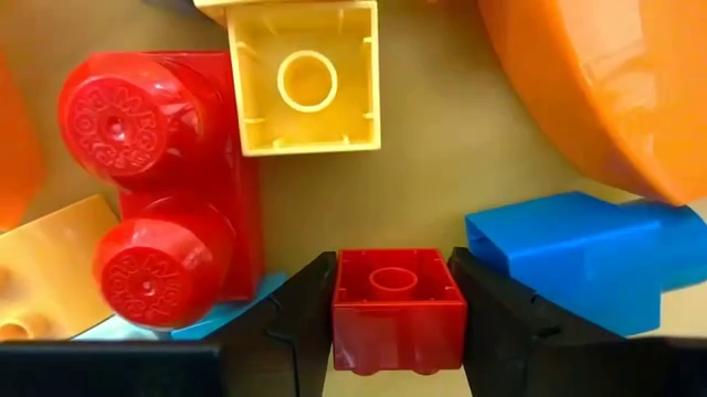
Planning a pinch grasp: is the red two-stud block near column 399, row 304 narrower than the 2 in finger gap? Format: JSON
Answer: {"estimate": true}
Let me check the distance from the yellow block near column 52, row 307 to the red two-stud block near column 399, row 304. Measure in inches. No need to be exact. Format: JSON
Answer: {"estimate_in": 4}
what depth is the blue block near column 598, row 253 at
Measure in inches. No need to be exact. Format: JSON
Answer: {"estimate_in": 3}
